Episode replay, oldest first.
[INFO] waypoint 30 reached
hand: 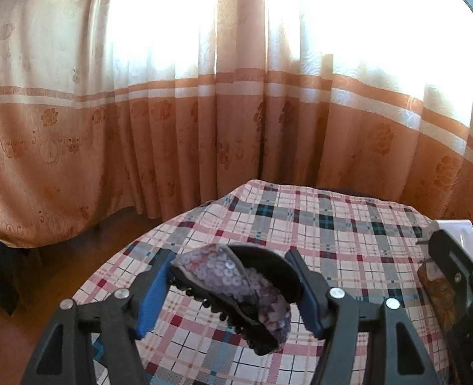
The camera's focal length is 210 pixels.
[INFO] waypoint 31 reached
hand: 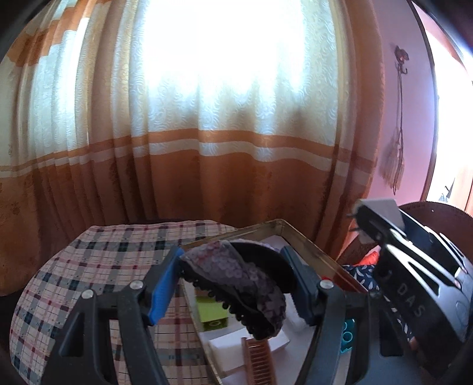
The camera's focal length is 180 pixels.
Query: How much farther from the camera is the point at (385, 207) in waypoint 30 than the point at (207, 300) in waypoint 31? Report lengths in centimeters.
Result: 7.3
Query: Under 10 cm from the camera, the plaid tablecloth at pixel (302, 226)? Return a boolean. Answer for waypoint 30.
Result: False
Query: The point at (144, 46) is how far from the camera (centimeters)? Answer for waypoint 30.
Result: 59.5
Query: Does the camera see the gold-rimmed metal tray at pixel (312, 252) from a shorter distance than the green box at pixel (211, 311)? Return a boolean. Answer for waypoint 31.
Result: False
